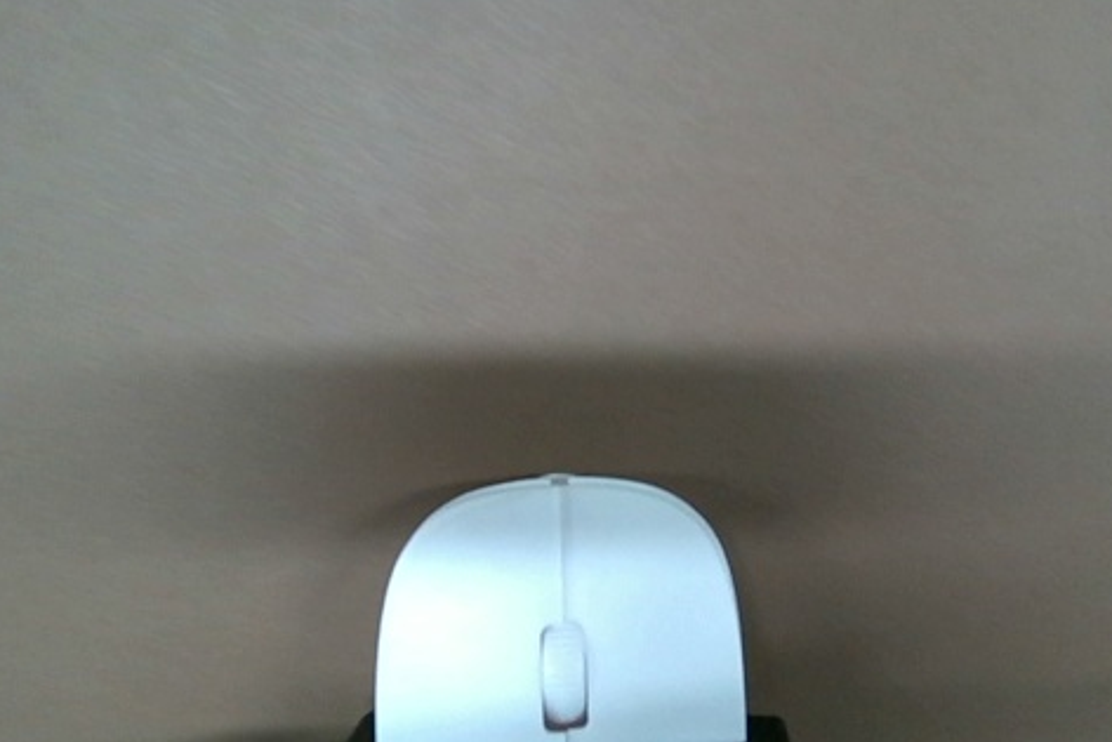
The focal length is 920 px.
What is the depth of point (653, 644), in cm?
13.9
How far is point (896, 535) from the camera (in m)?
0.161
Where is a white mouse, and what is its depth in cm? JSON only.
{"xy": [559, 696], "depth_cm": 13.5}
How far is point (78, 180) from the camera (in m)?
0.135
